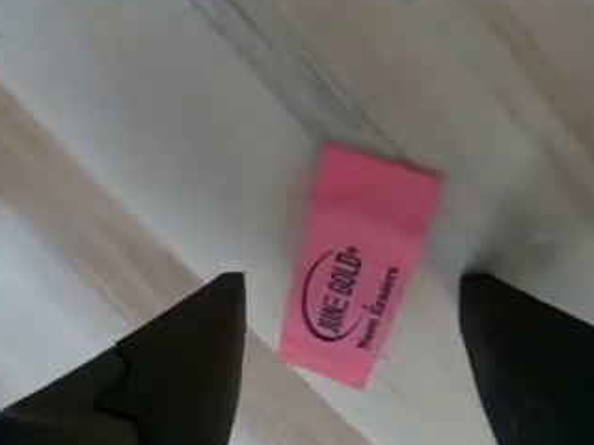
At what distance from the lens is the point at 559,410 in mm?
75

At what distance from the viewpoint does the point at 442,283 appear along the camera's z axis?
0.352ft

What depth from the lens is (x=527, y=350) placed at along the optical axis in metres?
0.082

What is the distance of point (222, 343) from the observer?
86 millimetres

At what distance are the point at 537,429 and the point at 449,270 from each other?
32mm

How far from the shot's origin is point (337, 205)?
104 mm

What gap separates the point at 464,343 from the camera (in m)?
0.112

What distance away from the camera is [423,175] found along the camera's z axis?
98 mm

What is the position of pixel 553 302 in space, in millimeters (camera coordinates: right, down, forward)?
(44, 14, 104)

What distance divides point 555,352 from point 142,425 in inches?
1.98

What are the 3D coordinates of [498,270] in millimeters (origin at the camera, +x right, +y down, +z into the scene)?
(35, 8, 104)

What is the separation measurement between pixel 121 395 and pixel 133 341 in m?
0.014

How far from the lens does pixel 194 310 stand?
3.50 inches

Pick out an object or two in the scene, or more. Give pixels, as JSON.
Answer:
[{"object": "eraser", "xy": [362, 287]}]
